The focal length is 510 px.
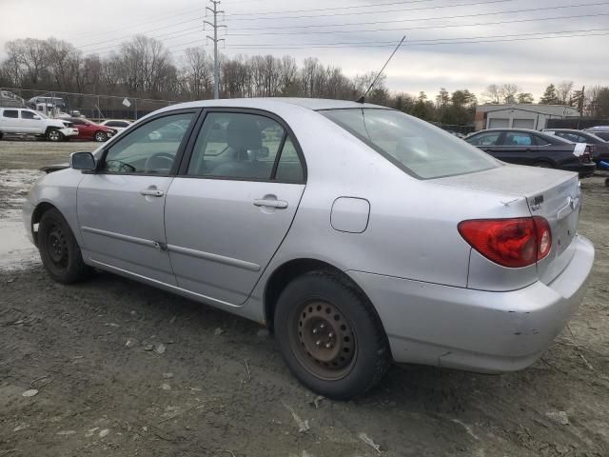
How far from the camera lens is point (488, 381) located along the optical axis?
9.95 feet

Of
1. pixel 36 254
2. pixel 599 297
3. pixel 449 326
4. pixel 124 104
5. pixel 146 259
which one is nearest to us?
pixel 449 326

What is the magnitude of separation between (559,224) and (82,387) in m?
2.71

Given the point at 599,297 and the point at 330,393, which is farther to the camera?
the point at 599,297

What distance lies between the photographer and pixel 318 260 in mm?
2607

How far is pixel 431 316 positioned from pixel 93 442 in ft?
5.55

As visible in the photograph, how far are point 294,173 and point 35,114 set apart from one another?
28.0 meters

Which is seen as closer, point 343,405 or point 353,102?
point 343,405

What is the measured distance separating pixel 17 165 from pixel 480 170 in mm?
14445

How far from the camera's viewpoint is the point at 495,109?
69688mm

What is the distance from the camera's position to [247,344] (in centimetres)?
346

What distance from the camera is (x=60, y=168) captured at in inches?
194

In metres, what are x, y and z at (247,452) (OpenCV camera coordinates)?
(-0.26, 1.04, 2.35)

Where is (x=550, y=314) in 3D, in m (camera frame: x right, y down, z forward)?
(1.08, 0.38, 2.23)

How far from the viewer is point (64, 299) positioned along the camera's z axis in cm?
415

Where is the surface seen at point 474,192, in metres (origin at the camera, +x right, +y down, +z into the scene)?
(0.77, -0.16, 2.28)

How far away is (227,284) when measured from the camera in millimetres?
3090

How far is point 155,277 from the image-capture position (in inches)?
141

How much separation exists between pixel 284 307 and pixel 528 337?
1.26 meters

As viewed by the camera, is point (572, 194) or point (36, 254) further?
point (36, 254)

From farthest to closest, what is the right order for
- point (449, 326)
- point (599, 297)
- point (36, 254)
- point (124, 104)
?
point (124, 104) > point (36, 254) > point (599, 297) > point (449, 326)

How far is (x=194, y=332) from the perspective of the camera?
3.62m

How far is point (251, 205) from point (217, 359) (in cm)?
107
